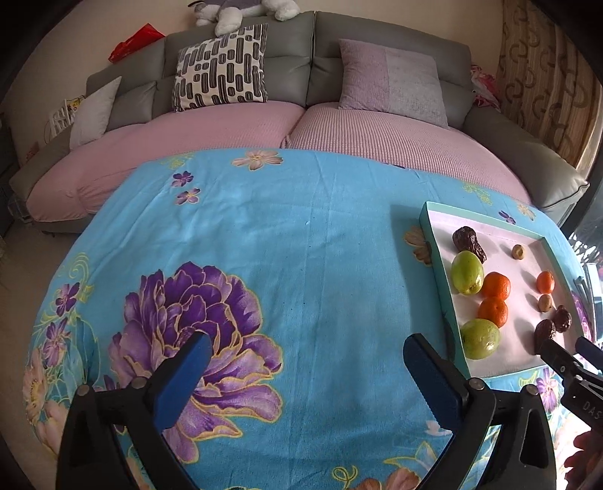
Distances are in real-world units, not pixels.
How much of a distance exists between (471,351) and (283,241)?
0.23m

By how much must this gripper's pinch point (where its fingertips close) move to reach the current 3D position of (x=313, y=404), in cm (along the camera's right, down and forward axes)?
(0.6, 7.1, 2.5)

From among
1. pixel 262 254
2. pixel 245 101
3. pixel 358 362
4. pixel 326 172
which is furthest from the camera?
pixel 245 101

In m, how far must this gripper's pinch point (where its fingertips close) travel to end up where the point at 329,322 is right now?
0.07

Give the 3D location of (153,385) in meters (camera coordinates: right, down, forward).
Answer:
(-0.054, 0.043, 0.061)

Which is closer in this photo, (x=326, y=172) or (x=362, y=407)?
(x=362, y=407)

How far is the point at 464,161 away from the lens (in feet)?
1.47

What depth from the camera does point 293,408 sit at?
15.3 centimetres

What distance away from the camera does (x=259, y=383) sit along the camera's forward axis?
0.16 m

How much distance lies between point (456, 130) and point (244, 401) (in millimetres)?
1098

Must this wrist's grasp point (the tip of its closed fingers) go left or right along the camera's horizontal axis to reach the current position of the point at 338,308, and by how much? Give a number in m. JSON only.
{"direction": "right", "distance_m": 0.031}

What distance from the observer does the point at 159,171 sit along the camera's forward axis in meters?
0.35

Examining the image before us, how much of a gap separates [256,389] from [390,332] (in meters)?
0.13

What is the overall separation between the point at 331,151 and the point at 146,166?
40.6 centimetres

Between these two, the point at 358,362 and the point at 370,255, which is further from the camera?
the point at 370,255

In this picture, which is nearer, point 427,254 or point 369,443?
point 369,443

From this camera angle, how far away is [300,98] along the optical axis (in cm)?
79.0

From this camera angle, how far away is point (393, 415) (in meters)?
0.15

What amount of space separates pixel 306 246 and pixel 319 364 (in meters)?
0.13

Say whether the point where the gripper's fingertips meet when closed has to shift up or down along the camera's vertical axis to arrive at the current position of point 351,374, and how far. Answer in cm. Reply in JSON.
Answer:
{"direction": "down", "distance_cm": 5.3}

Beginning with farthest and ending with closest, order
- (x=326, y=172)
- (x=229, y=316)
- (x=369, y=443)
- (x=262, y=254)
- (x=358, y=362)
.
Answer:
(x=326, y=172), (x=262, y=254), (x=229, y=316), (x=358, y=362), (x=369, y=443)

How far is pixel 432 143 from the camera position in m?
0.48

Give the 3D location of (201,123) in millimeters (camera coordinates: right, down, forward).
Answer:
(-307, -421, 538)

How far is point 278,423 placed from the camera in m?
0.14

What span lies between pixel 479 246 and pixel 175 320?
35.4cm

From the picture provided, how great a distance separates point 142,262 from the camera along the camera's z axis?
0.742 feet

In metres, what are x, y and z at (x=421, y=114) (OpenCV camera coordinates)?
(0.399, -0.522, 0.600)
